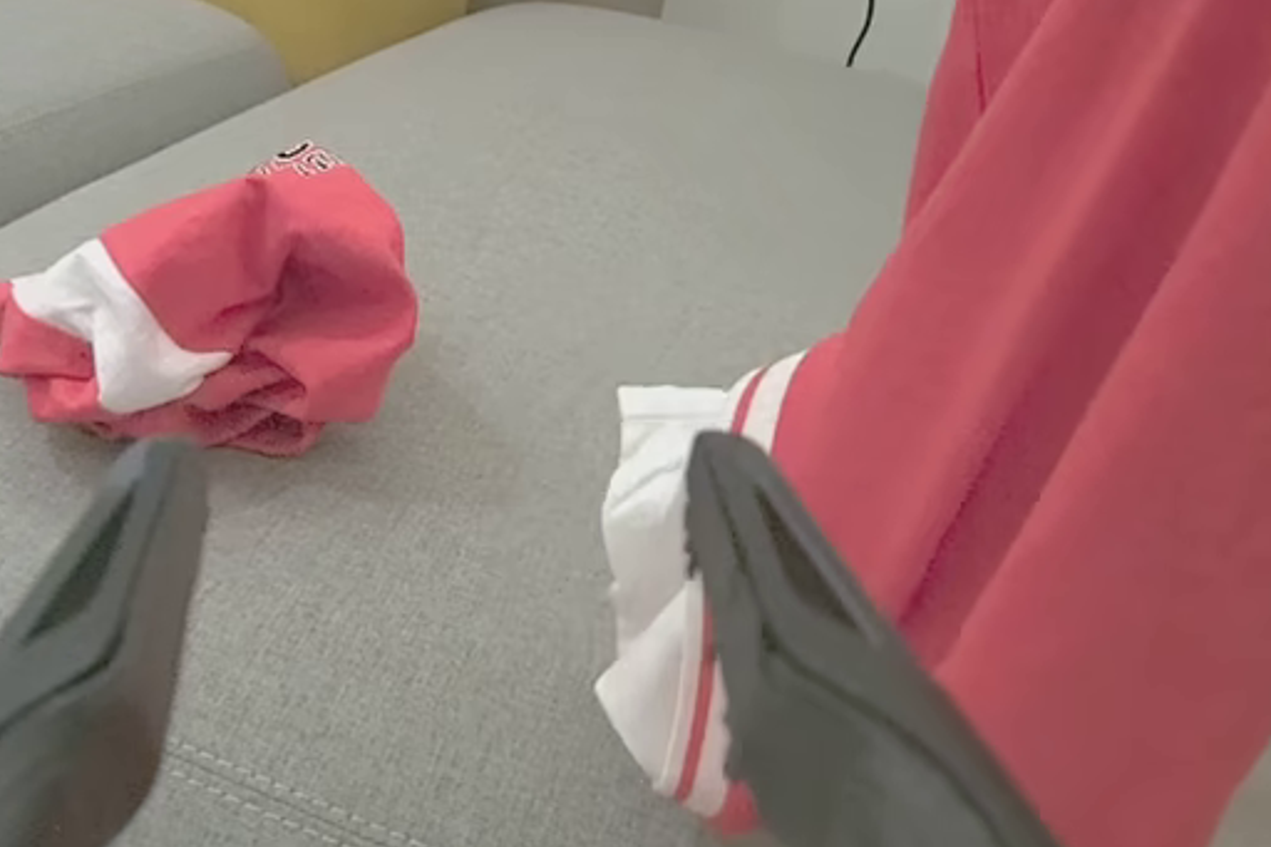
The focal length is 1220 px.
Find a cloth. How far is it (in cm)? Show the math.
Location: (214, 329)
Edges: (35, 414), (403, 253)
Size in the image = √((403 - 35)² + (414 - 253)²) = 402 px
Physical size ≈ 14.5 cm
Distance = focal length × physical size / size in the image = 1220 × 14.5 / 402 = 44.0 cm
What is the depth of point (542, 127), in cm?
89.2
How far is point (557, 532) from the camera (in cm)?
46.7
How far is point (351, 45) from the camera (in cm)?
121.2
